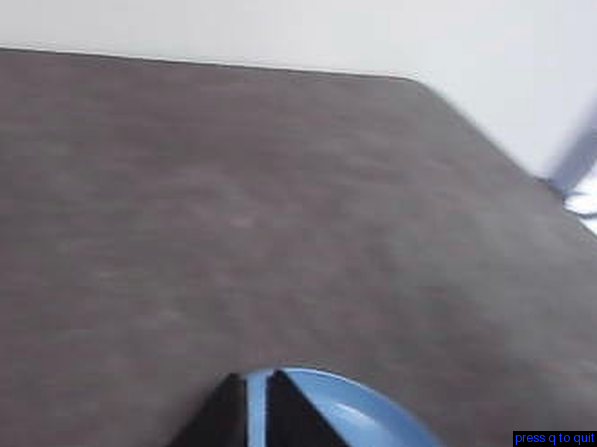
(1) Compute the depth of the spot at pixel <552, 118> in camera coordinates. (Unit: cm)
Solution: 158.1 cm
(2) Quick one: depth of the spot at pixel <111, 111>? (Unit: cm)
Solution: 80.6 cm
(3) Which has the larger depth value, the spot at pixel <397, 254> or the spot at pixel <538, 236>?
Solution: The spot at pixel <538, 236>
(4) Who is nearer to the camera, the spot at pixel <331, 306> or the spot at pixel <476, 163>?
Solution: The spot at pixel <331, 306>
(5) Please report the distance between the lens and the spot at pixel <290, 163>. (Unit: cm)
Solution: 88.3 cm
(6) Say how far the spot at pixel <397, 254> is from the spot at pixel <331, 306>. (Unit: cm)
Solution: 14.3 cm
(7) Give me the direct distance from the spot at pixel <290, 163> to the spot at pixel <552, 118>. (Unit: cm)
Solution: 86.3 cm
